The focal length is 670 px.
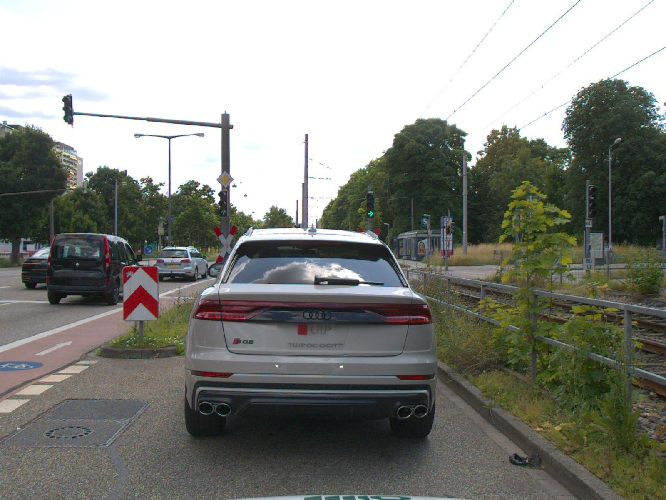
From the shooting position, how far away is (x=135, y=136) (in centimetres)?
5446

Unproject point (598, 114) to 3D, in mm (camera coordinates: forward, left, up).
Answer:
(71635, -28160, 13687)

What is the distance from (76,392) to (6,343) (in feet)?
14.2

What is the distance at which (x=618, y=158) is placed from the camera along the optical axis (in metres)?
67.8

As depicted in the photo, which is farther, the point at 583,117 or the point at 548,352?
the point at 583,117

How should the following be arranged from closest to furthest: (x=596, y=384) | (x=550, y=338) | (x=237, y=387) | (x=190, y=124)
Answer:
(x=237, y=387) < (x=596, y=384) < (x=550, y=338) < (x=190, y=124)

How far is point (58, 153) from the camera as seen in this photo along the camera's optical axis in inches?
2354

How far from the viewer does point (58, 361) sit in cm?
895

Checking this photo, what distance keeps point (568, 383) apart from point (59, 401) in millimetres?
4802

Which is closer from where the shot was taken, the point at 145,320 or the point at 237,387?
the point at 237,387

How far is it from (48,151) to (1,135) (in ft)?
16.4

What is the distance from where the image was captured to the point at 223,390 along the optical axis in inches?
182

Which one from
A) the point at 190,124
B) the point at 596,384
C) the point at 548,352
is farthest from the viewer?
the point at 190,124

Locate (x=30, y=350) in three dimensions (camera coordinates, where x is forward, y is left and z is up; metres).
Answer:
(9.81, 4.45, -1.40)

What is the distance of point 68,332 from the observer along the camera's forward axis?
11961 millimetres

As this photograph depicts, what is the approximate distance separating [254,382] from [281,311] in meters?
0.51

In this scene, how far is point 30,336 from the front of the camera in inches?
453

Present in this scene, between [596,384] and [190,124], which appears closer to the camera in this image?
[596,384]

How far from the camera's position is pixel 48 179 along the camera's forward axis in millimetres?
58648

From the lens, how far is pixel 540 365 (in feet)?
22.8

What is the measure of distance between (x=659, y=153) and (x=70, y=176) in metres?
56.1

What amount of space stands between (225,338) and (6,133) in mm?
64652

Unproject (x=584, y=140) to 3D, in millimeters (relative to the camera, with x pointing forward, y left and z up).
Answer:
(71180, -26439, 10954)
